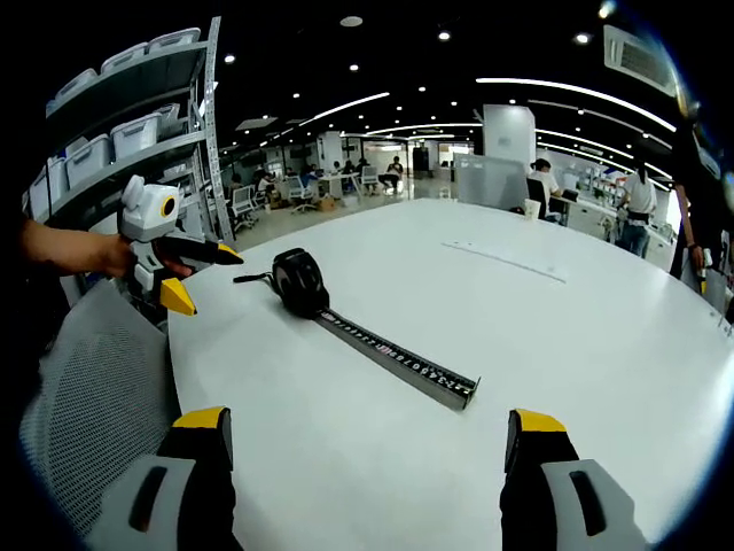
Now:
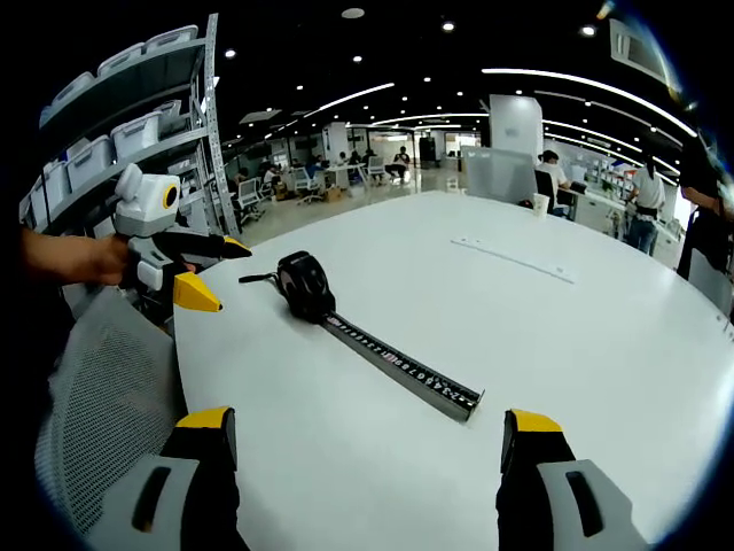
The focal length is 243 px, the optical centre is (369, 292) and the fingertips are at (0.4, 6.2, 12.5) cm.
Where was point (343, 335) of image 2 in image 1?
[337, 330]
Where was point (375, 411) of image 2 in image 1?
[370, 401]
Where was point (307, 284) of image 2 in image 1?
[302, 279]
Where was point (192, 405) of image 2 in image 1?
[185, 403]
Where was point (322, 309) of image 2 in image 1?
[316, 305]
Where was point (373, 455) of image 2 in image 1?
[368, 445]
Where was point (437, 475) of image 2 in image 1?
[435, 465]
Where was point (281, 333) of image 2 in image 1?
[274, 329]
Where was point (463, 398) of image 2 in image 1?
[459, 387]
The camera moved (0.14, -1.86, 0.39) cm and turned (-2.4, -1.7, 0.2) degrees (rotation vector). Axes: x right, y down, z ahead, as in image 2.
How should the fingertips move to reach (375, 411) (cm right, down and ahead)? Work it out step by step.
In image 1: (370, 401)
Lens distortion: too large to triangulate
Estimated depth ≈ 20.4 cm
Right of the camera ≈ 0.6 cm
Down from the camera ≈ 10.8 cm
From the fingertips = (right, down, depth) − fingertips = (0.6, 10.8, 20.4) − (0.4, 6.2, 12.5) = (0.2, 4.6, 7.9) cm
Between the fingers? no
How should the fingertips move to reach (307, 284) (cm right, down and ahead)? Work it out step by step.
In image 1: (302, 279)
Lens distortion: small
With the camera's turn undone = (302, 279) rotated by (2.4, 1.7, -0.2) degrees = (309, 269)
Shift in y = 269 − 284 = -15 px
Pixels from centre = 269 − 292 = -23 px
Depth = (focal length × move down − pixels from centre × move ahead) / shift = (243 × (-1.86) − (-23) × 0.39) / (-15) = (-451.98 − (-8.97)) / (-15) = -443.01 / (-15) = 29.5 cm
Right of the camera = (x − centre x) × depth / focal length = (307 − 369) × 29.5 / 243 = -7.5 cm
Down from the camera = (y − centre y) × depth / focal length = (284 − 292) × 29.5 / 243 = -1.0 cm
From the fingertips = (right, down, depth) − fingertips = (-7.5, -1.0, 29.5) − (0.4, 6.2, 12.5) = (-7.9, -7.2, 17.0) cm
Between the fingers? no
